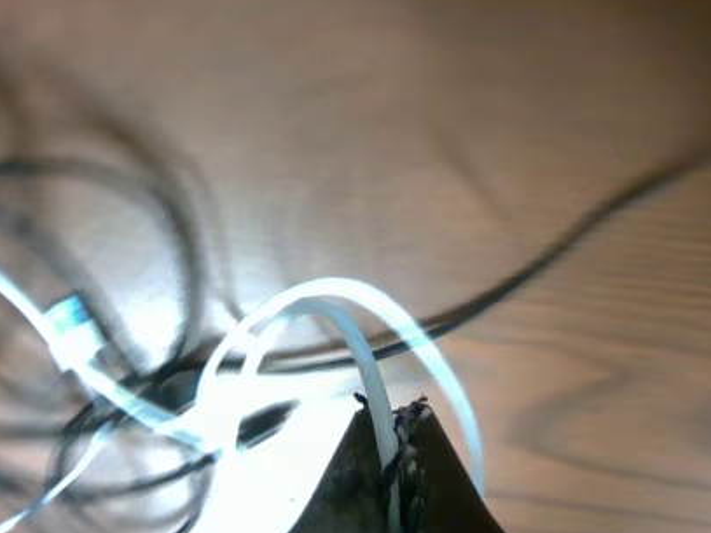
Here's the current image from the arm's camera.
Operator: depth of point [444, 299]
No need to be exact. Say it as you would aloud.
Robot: twenty-six centimetres
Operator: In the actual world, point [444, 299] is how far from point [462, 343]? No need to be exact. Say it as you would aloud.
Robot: two centimetres
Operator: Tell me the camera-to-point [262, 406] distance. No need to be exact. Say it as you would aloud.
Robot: twenty-seven centimetres
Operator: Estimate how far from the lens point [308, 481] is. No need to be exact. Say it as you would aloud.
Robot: twenty-eight centimetres
